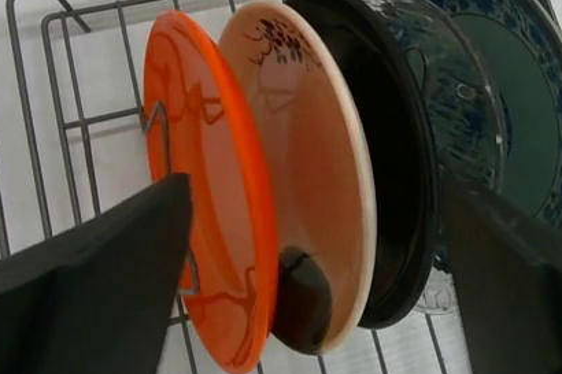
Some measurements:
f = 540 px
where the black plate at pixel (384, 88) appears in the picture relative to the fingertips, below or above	above
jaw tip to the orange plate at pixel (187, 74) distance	7.9 cm
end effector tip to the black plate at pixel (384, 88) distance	5.3 cm
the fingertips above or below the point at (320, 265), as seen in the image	above
